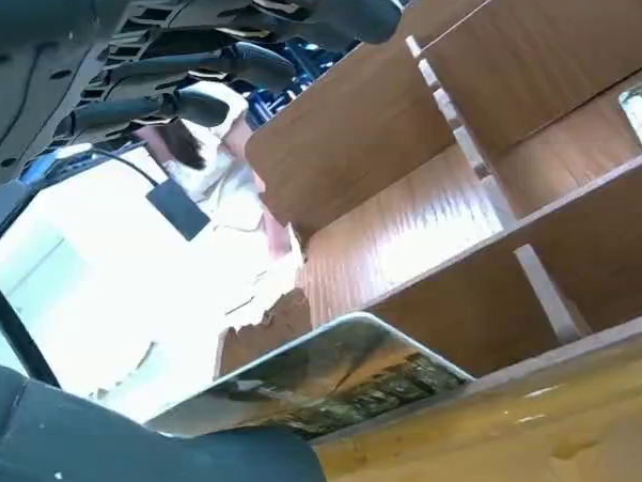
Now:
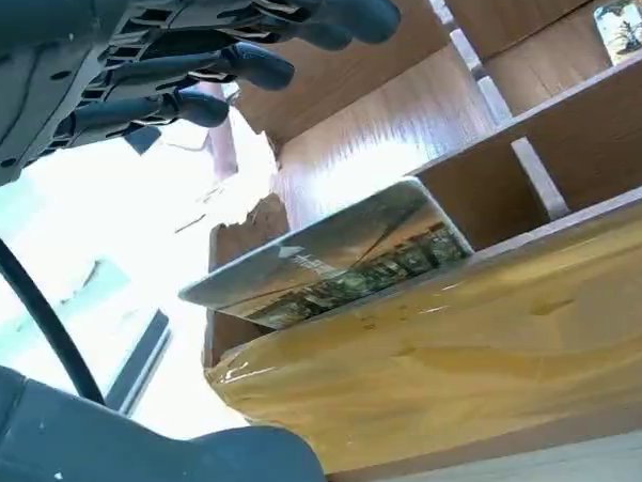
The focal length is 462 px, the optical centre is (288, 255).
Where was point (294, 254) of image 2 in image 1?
[256, 387]
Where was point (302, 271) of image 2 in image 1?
[273, 402]
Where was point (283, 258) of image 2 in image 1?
[245, 390]
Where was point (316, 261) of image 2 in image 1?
[285, 392]
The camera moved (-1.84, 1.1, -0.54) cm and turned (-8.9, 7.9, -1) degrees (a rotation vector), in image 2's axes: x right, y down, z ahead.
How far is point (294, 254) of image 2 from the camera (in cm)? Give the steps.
In image 1: (256, 387)
Lens distortion: small
With the camera's turn undone = (256, 387) rotated by (8.9, -7.9, 1) degrees = (191, 313)
Shift in x = 191 - 294 = -103 px
Pixels from centre = 191 - 288 = -97 px
Depth = (focal length × move right - pixels from centre × move ahead) / shift = (462 × (-1.84) - (-97) × (-0.54)) / (-103) = (-850.08 - 52.38) / (-103) = -902.46 / (-103) = 8.8 cm
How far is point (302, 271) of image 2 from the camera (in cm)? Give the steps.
In image 1: (273, 402)
Lens distortion: small
With the camera's turn undone = (273, 402) rotated by (8.9, -7.9, 1) degrees = (208, 327)
Shift in x = 208 - 302 = -94 px
Pixels from centre = 208 - 288 = -80 px
Depth = (focal length × move right - pixels from centre × move ahead) / shift = (462 × (-1.84) - (-80) × (-0.54)) / (-94) = (-850.08 - 43.2) / (-94) = -893.28 / (-94) = 9.5 cm
